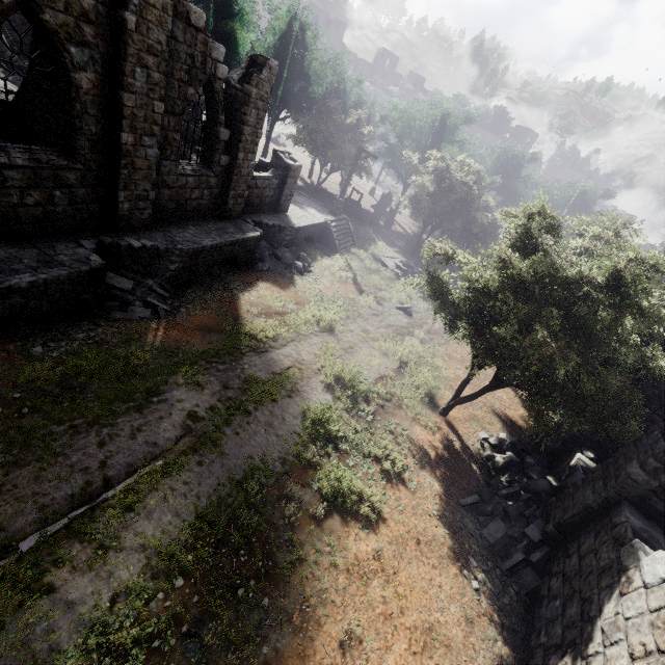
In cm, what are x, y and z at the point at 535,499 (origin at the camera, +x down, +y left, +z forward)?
(509, -620, 1016)

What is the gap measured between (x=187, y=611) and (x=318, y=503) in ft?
10.2

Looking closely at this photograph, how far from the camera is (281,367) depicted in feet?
35.7

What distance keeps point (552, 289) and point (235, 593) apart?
9.95 metres

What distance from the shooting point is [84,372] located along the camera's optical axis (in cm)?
762

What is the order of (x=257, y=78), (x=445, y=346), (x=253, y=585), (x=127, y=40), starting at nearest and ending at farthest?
(x=253, y=585), (x=127, y=40), (x=257, y=78), (x=445, y=346)

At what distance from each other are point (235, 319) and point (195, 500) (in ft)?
22.4

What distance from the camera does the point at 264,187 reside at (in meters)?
17.4

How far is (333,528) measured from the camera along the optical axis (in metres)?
7.30

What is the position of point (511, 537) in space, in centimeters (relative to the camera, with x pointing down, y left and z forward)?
(547, -478, 887)

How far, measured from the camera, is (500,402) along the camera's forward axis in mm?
15391

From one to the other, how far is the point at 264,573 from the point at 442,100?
43.5 metres

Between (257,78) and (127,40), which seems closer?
(127,40)

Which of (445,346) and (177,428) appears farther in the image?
(445,346)

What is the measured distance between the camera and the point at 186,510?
6.31 metres

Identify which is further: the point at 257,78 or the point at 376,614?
the point at 257,78

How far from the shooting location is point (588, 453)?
1131 centimetres

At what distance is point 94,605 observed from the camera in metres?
4.83

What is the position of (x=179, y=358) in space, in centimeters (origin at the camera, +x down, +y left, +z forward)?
(76, 438, 950)

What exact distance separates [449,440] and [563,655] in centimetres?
591

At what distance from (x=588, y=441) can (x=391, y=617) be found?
31.6 ft

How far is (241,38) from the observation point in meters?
27.1

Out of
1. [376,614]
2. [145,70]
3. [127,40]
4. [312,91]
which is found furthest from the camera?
[312,91]
